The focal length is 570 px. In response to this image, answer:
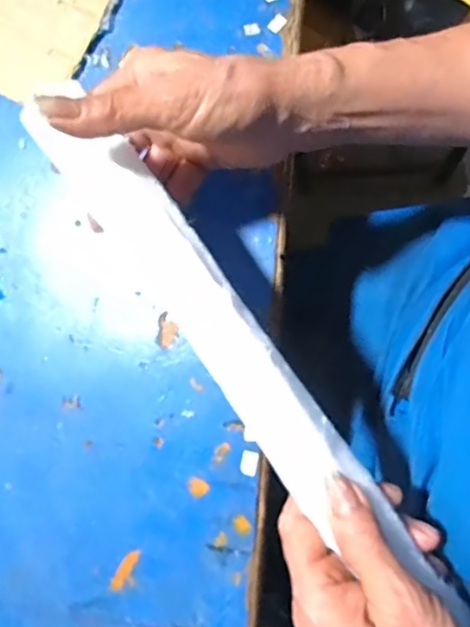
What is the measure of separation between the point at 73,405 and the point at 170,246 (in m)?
0.140

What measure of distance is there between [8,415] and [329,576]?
0.709 feet

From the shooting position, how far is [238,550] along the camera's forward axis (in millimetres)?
342

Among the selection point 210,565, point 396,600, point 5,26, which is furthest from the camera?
point 5,26

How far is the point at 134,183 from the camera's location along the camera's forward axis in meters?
0.275

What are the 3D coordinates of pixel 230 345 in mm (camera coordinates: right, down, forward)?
(-1, 14, 275)

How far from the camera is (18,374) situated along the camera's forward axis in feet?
1.225

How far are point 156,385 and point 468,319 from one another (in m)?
0.190

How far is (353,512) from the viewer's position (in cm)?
26.2

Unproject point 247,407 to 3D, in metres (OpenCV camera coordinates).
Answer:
(0.007, 0.043, 0.276)

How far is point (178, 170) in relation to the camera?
30.9 cm

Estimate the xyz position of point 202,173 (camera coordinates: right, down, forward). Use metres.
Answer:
(-0.017, -0.079, 0.311)

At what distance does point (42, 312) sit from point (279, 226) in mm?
158

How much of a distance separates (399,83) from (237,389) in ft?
0.550

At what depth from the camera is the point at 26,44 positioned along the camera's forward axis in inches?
14.84

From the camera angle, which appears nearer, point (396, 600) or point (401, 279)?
point (396, 600)

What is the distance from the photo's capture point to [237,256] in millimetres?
352

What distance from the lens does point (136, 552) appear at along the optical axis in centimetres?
35.3

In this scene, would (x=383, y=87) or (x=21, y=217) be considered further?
(x=21, y=217)

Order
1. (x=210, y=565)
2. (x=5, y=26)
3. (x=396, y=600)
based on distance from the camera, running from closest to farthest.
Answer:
(x=396, y=600)
(x=210, y=565)
(x=5, y=26)

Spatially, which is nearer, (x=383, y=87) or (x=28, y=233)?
(x=383, y=87)

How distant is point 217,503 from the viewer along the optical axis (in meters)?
0.345

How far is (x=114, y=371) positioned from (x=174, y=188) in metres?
0.121
